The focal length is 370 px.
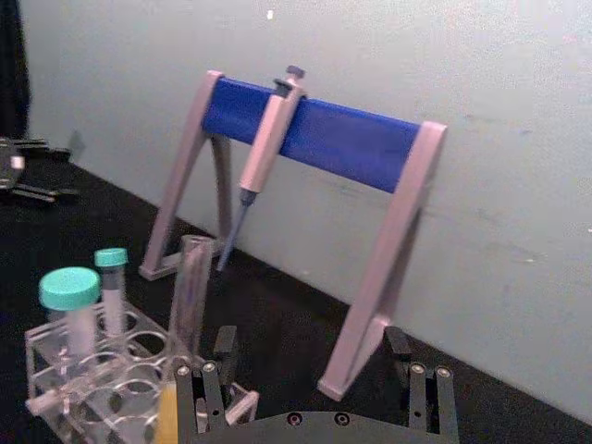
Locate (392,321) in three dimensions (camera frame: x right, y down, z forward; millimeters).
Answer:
(137, 138, 505)

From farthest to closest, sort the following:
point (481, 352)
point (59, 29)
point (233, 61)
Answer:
point (59, 29)
point (233, 61)
point (481, 352)

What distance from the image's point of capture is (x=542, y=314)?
1.349ft

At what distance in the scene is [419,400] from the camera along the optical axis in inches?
4.91

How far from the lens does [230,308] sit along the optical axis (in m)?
0.47

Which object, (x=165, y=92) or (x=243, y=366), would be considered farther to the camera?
(x=165, y=92)

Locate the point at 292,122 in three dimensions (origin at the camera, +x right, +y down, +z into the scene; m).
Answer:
(-0.001, -0.108, 0.395)

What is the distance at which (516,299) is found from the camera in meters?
0.42

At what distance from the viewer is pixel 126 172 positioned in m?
0.76

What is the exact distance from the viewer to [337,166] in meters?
0.37

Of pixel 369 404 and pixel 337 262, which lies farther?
pixel 337 262

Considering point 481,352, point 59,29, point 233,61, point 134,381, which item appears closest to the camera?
point 134,381

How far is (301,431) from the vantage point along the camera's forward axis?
102 millimetres

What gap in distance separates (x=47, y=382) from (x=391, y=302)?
1.196 ft

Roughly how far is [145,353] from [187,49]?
19.59 inches

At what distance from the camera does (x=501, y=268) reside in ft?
1.39

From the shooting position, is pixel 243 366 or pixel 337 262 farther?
pixel 337 262

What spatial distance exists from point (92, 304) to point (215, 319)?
0.647 ft

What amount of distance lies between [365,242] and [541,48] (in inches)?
11.45

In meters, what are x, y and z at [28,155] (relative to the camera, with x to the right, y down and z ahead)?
(-0.319, -0.080, 0.433)

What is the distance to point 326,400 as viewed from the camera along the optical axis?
36.1cm

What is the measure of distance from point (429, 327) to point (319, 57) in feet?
1.28

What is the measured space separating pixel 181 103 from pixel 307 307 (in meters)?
0.41
